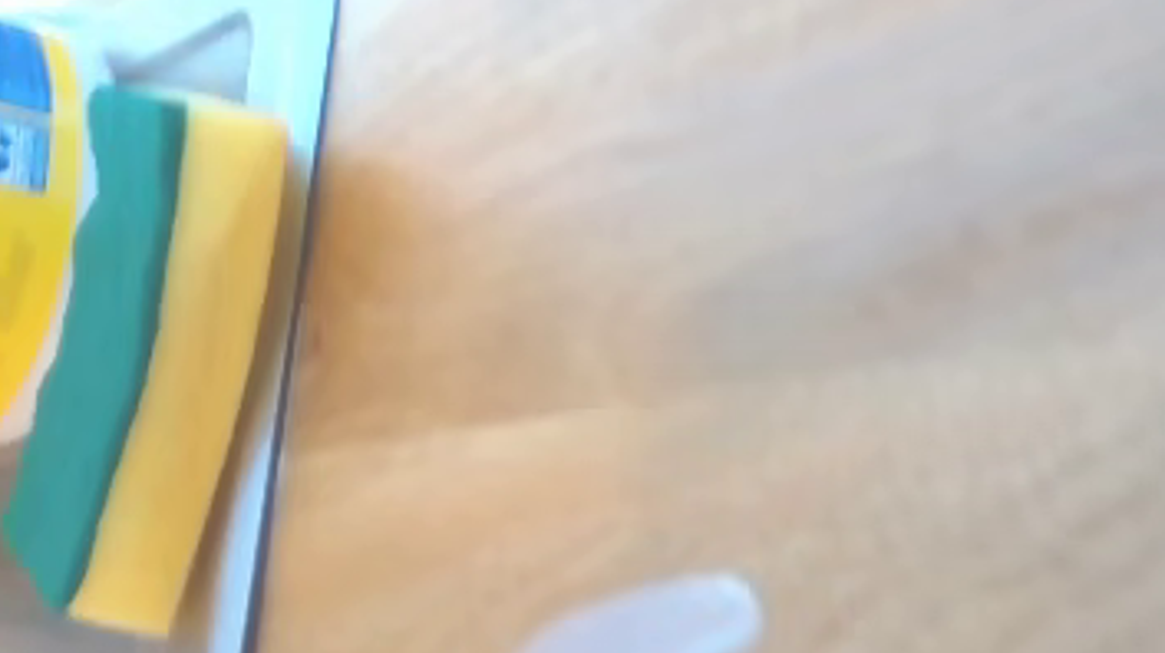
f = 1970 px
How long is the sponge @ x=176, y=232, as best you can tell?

107 mm

